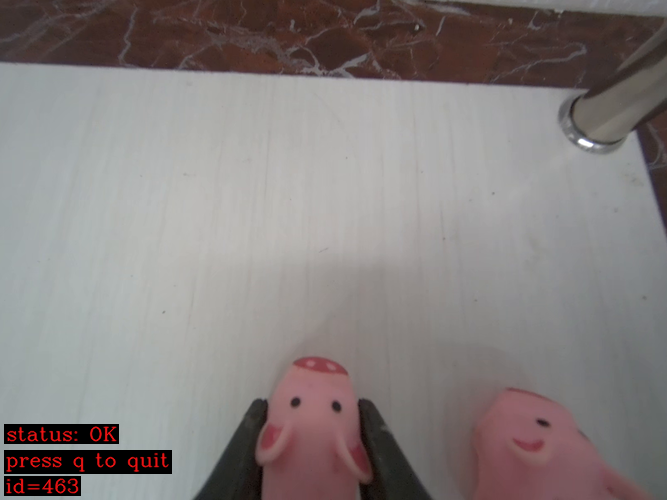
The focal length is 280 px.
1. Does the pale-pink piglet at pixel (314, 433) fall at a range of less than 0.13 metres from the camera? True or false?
True.
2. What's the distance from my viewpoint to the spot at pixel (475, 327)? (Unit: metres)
0.115 metres.
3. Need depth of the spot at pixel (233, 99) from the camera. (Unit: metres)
0.132 metres.
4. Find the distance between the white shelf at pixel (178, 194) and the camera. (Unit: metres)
0.117 metres.
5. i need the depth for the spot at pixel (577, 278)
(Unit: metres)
0.126 metres.
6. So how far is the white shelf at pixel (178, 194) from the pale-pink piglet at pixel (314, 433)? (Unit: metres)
0.102 metres.
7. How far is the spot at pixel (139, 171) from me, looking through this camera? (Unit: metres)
0.118 metres.
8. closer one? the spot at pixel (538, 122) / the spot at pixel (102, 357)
The spot at pixel (102, 357).
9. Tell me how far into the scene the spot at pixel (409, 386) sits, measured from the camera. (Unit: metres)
0.107 metres.
